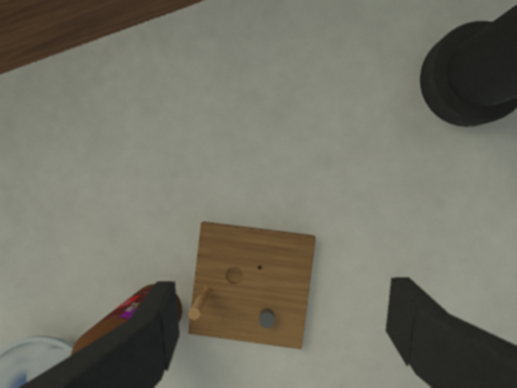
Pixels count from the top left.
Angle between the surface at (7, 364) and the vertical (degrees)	37°
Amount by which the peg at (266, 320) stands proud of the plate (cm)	1 cm
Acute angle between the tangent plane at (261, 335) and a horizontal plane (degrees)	0°
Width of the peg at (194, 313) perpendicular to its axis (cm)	1 cm
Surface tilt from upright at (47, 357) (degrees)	89°
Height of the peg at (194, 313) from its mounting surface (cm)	5 cm
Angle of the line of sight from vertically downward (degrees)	3°
